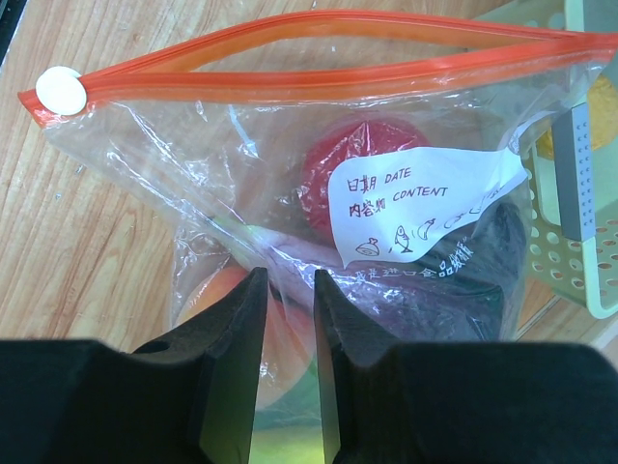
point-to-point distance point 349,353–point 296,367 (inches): 5.3
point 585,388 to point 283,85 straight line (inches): 4.8
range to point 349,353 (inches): 2.6
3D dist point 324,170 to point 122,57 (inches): 4.8
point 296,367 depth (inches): 7.6
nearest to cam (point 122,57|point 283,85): point 283,85
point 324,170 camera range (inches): 6.1
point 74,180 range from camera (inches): 7.4
